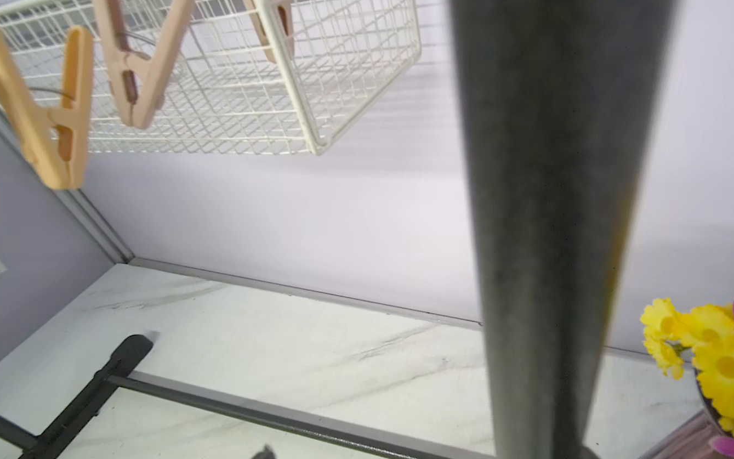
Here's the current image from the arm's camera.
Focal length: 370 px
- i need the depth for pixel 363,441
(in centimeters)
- I'd estimate 39 centimeters.
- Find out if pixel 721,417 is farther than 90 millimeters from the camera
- Yes.
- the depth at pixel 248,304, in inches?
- Roughly 24 inches from the viewpoint.
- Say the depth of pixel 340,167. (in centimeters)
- 44 centimeters, roughly.
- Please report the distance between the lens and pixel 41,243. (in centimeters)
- It's roughly 76 centimeters from the lens.
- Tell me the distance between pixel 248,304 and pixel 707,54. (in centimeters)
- Just about 61 centimeters.
